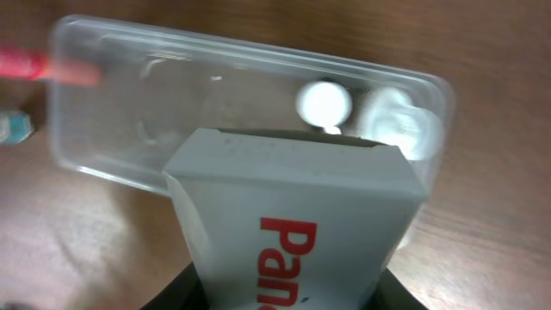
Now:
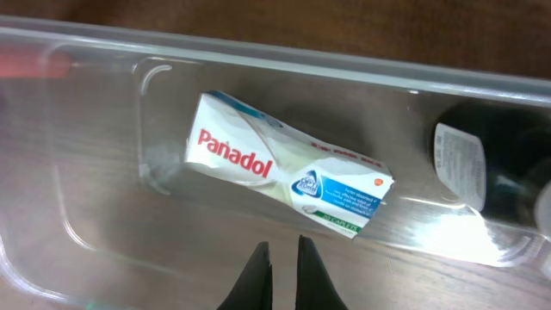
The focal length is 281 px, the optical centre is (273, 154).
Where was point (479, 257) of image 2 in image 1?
hidden
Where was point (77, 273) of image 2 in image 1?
[87, 228]
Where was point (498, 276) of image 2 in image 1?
hidden
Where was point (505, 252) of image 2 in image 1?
hidden
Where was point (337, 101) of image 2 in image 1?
[255, 94]
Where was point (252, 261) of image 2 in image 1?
on the gripper
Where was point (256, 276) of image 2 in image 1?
on the gripper
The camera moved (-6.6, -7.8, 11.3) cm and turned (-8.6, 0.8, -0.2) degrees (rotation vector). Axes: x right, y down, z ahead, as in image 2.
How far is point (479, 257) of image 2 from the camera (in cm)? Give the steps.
Same point in image 1: hidden, so can't triangulate
Depth ~ 20.0 cm
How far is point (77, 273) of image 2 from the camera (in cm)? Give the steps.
Same point in image 1: (87, 228)
Lens distortion: small
With the camera's turn undone = (87, 228) rotated by (8.6, -0.8, 0.2) degrees = (86, 184)
Parallax in y = 184 - 273 = -89 px
Pixels from centre = 184 - 154 = 30 px
Depth = (focal length * move down - pixels from centre * move ahead) / parallax = (281 * (-7.8) - 30 * 11.3) / (-89) = (-2191.8 - 339) / (-89) = -2530.8 / (-89) = 28.4 cm
